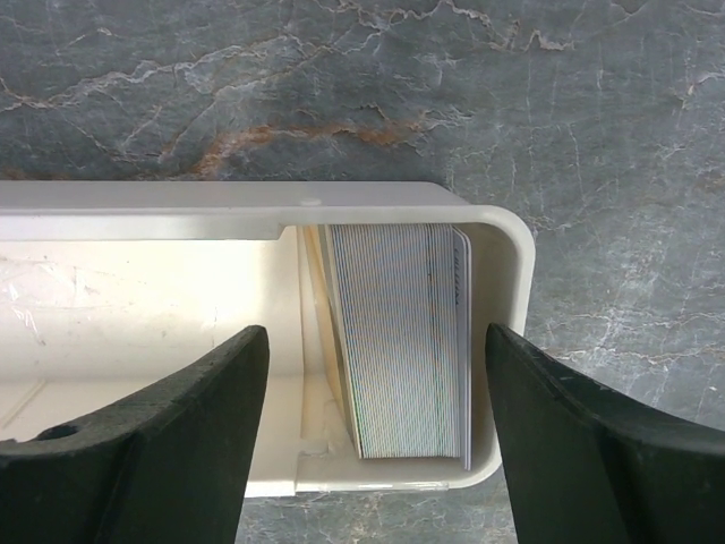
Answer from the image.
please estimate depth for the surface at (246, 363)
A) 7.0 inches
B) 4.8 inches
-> B
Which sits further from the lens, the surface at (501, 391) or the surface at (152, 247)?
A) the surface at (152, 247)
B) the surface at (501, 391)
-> A
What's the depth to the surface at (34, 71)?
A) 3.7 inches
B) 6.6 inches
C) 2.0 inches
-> B
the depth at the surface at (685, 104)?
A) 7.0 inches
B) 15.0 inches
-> A
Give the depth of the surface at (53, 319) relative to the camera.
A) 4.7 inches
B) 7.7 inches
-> B
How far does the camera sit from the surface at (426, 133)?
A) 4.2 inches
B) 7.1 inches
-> B
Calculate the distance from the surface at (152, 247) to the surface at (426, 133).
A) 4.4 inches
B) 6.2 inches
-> A
